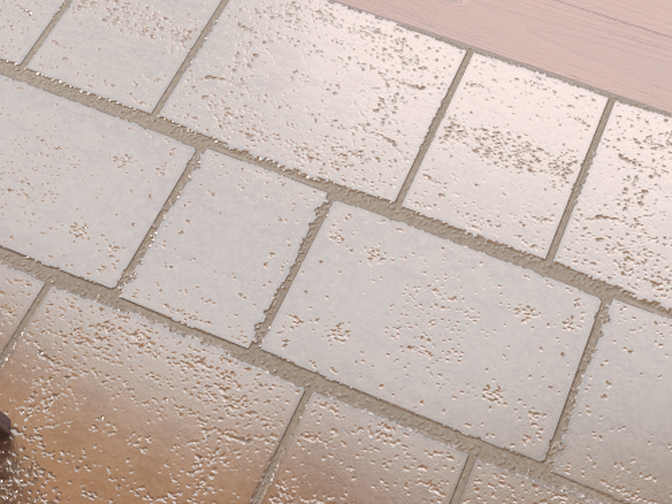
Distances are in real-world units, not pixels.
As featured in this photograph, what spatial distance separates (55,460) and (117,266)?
38 cm

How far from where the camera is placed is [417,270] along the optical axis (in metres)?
2.19

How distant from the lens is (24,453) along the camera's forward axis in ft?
6.56

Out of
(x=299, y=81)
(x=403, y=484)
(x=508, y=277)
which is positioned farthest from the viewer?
(x=299, y=81)

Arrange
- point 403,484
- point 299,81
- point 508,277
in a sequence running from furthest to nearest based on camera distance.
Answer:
point 299,81
point 508,277
point 403,484

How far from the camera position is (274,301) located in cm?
215

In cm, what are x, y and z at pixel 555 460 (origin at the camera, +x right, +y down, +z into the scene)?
(37, 35, 201)

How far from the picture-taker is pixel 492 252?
7.26 feet

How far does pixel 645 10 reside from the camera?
251cm

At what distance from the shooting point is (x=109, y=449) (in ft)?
6.58

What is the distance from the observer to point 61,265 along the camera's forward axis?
218 cm

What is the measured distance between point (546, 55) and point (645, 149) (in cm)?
29

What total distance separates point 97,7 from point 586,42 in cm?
102

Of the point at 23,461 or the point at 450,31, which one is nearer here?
the point at 23,461

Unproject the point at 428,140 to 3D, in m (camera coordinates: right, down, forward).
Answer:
(0.18, -0.22, 2.34)

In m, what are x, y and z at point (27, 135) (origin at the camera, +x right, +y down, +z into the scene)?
(-0.60, -0.23, 2.32)

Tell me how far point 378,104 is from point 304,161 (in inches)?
7.9

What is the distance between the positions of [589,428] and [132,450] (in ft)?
2.55

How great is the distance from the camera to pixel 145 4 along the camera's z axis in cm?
249

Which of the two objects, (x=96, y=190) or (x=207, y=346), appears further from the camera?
(x=96, y=190)

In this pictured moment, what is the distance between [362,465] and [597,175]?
29.4 inches

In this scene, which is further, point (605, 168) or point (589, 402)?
point (605, 168)

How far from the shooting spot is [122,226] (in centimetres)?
223
